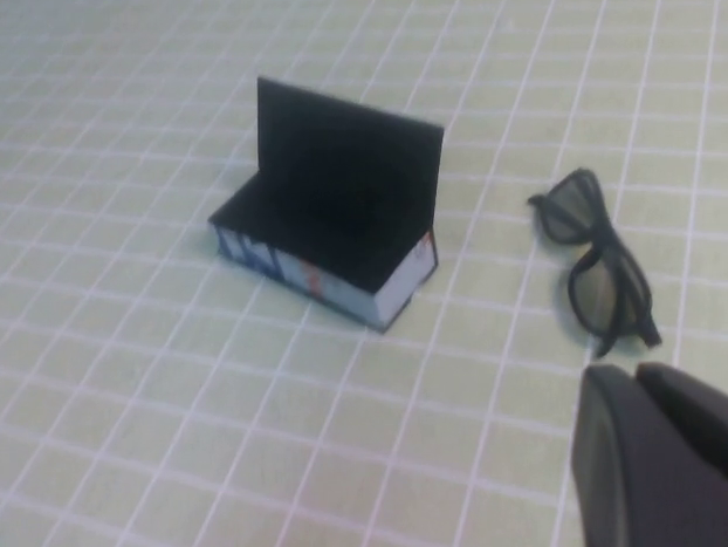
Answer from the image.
the case z distance from camera (meters): 0.516
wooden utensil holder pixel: no wooden utensil holder in view
